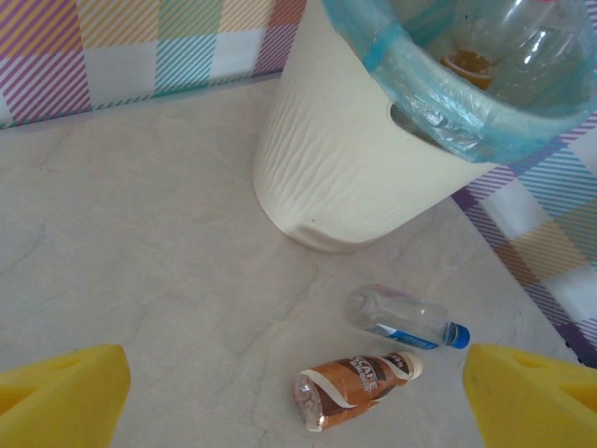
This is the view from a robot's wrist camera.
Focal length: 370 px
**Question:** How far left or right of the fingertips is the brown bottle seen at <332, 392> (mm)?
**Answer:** Close to 38 mm to the right.

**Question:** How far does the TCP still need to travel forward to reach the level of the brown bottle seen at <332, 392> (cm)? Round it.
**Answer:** Roughly 18 cm ahead of the tips.

